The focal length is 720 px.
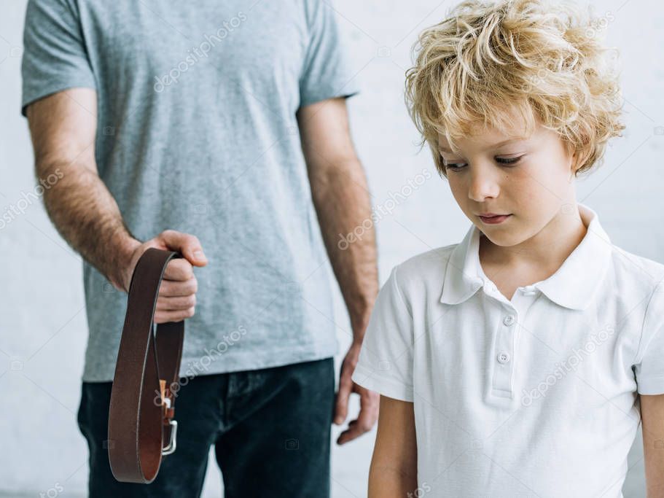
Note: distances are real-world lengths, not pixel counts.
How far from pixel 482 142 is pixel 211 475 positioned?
1.95m

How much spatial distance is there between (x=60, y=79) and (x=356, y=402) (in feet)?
4.67

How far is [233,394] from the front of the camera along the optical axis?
108cm

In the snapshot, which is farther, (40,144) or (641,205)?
(641,205)

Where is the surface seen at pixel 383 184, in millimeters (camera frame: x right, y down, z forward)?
(150, -190, 2109)

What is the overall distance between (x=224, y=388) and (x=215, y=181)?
31 centimetres

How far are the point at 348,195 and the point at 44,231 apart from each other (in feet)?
4.69

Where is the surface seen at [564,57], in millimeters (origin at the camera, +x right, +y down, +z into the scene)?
(253, -208, 779)

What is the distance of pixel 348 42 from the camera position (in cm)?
214

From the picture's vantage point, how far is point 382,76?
2.11 metres

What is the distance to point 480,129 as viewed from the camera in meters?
0.75

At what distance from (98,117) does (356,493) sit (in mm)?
1573

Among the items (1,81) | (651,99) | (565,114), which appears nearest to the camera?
(565,114)

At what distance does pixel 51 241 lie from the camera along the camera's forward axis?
231 centimetres

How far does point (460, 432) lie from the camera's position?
0.79 m

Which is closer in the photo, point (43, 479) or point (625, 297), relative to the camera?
point (625, 297)

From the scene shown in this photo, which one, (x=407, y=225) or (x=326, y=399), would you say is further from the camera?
(x=407, y=225)

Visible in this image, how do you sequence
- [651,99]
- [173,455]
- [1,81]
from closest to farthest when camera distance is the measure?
[173,455] → [651,99] → [1,81]

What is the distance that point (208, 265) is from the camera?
43.4 inches

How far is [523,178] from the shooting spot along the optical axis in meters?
0.74

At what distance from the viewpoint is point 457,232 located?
210 centimetres

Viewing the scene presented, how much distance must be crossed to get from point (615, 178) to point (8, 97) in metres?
1.88

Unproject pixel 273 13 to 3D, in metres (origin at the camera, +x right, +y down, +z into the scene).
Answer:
(-0.09, -0.38, 1.16)
